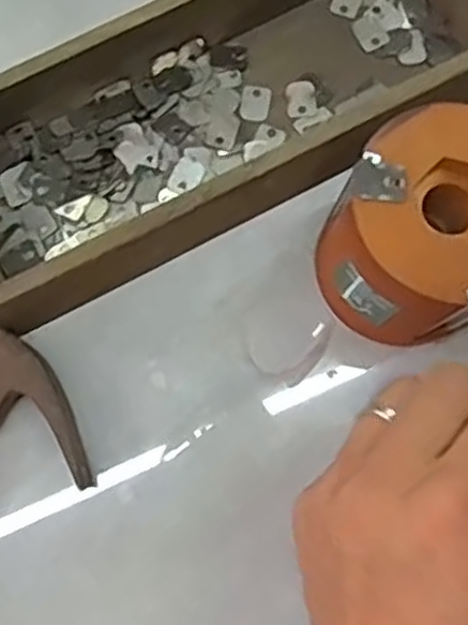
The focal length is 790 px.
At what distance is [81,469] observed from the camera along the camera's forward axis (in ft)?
1.146

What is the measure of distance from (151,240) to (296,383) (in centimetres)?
10.2

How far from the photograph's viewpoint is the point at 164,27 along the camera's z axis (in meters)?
0.385

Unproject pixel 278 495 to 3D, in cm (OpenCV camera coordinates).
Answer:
(2.0, 8.1, 37.3)

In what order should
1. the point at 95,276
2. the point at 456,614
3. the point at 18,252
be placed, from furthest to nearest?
the point at 18,252
the point at 95,276
the point at 456,614

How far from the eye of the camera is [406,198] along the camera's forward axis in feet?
0.973

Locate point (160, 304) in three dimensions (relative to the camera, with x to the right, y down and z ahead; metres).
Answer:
(-0.036, -0.004, 0.385)

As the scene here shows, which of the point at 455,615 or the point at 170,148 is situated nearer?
the point at 455,615

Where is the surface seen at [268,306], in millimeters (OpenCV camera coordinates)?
(16, -4, 390)

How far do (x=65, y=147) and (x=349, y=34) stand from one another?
0.163 meters

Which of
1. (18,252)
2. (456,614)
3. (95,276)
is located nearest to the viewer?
(456,614)

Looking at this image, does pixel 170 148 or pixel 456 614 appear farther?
pixel 170 148

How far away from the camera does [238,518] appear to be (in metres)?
0.371

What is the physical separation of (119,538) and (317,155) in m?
0.190

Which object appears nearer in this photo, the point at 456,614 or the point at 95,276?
the point at 456,614

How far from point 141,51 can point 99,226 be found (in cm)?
9.3

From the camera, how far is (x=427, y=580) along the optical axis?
0.683 ft

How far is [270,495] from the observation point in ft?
1.223

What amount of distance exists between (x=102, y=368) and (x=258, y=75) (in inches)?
6.75

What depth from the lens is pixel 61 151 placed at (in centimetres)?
38.2

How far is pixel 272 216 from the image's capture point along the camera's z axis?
396 millimetres

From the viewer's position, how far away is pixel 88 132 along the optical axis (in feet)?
1.265

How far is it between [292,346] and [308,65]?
0.484 feet
